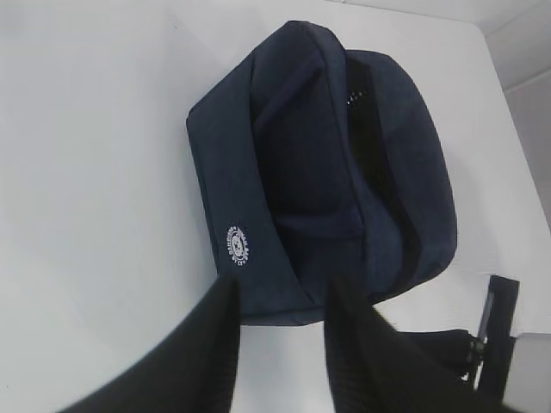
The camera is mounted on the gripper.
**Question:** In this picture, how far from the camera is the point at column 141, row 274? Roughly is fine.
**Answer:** roughly 12 in

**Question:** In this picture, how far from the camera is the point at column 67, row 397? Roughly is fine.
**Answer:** roughly 11 in

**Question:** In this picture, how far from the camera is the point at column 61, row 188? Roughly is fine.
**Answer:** roughly 12 in

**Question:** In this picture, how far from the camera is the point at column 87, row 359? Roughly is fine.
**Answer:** roughly 11 in

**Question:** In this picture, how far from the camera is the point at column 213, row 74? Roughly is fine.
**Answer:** roughly 15 in

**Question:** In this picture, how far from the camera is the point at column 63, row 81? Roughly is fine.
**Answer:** roughly 12 in

